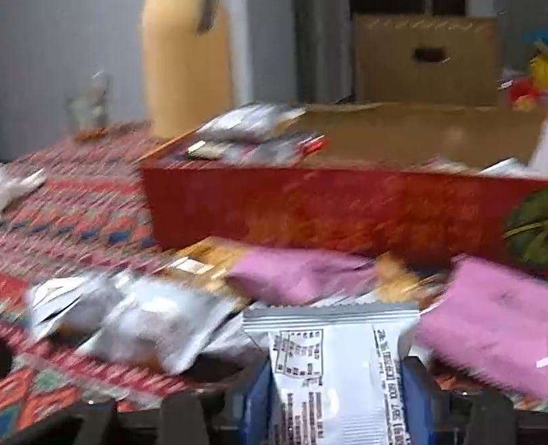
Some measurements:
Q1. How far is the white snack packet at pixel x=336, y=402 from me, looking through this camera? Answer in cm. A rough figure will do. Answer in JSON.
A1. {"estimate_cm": 12}

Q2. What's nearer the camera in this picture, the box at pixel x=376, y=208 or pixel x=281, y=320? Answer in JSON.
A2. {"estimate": "pixel x=281, y=320"}

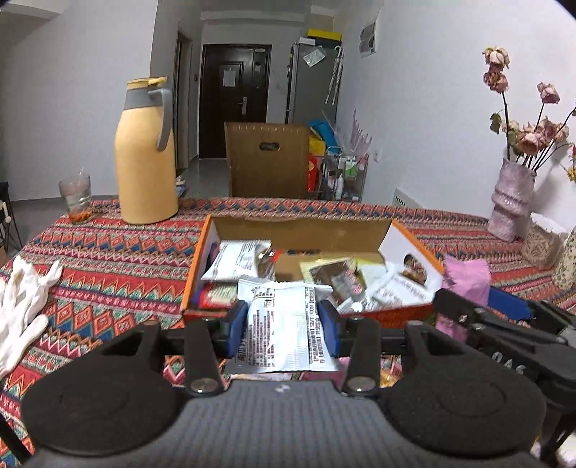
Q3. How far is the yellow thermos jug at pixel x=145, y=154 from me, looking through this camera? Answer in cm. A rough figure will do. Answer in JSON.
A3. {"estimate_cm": 47}

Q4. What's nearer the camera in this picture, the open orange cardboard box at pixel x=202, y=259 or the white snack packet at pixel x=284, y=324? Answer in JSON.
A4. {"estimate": "white snack packet"}

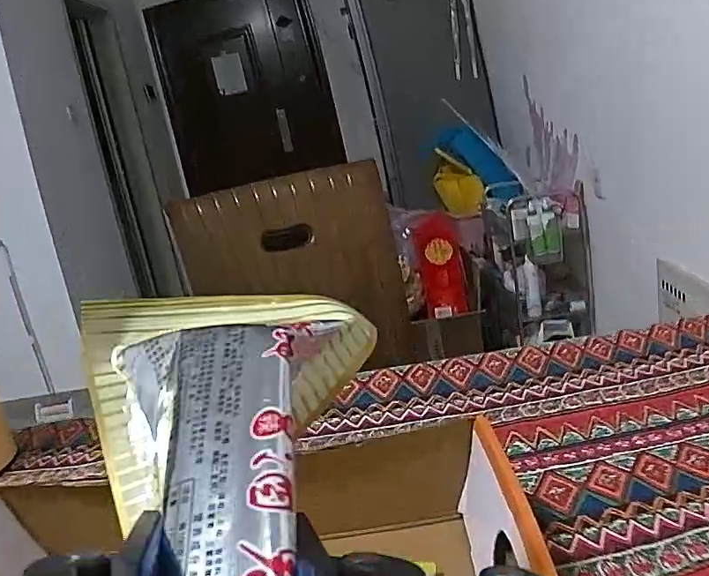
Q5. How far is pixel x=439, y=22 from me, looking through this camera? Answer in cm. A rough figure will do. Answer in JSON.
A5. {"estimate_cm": 285}

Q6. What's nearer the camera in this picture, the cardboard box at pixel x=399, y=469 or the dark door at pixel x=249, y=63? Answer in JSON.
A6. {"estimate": "cardboard box"}

